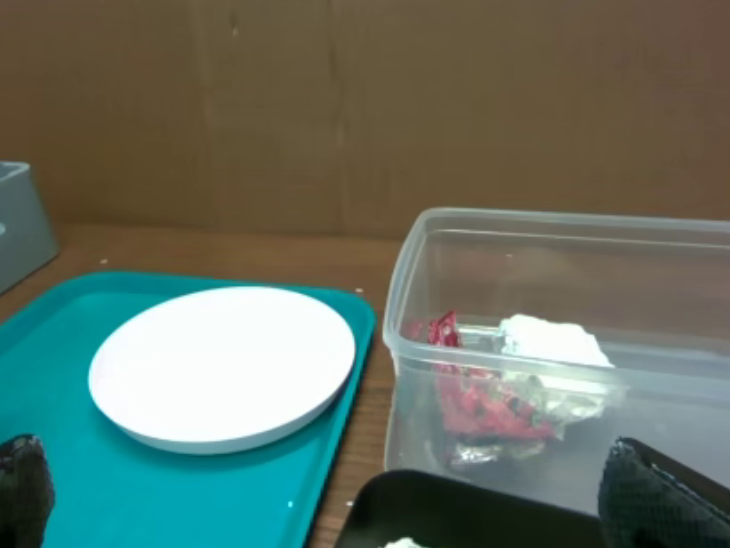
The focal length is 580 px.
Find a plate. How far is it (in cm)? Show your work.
Position in the image: (225, 365)
Edge pixels: (89, 389), (355, 351)
Apparent size = sqrt((355 - 89)**2 + (389 - 351)**2) = 269 px
Actual size ~ 18.0 cm
Distance from the camera = focal length * actual size / apparent size = 580 * 18.0 / 269 = 38.8 cm
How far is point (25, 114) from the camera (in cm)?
69.2
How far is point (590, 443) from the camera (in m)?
0.266
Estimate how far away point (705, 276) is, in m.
0.389
